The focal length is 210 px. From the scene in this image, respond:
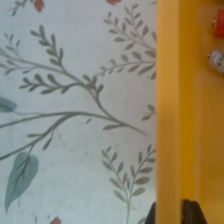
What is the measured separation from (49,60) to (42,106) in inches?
0.98

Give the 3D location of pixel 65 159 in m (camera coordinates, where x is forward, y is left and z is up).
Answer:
(0.134, 0.024, -0.025)

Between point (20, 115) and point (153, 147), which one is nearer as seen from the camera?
point (153, 147)

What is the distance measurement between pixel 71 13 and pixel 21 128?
6.9 centimetres

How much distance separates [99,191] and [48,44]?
0.277ft

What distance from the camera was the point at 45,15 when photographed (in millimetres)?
137

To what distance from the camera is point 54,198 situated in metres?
0.136

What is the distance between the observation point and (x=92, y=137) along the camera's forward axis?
0.129 m

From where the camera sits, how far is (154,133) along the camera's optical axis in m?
0.117

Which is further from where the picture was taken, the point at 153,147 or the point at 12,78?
the point at 12,78

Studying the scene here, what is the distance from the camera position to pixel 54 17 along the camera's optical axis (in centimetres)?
13.6

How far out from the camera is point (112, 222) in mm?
125

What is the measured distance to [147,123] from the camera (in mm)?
119

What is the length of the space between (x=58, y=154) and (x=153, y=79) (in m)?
0.067

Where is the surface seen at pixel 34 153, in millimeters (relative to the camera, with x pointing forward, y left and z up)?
(139, 41, -21)

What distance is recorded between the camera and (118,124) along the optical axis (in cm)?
12.4
